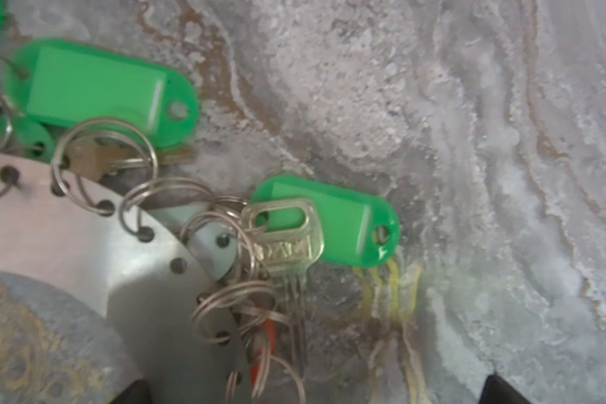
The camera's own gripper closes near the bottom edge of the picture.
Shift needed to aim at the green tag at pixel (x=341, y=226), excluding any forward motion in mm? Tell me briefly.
Move 8 mm right and 36 mm up.
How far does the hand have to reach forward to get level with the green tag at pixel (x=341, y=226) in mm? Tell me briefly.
I'd say 27 mm.
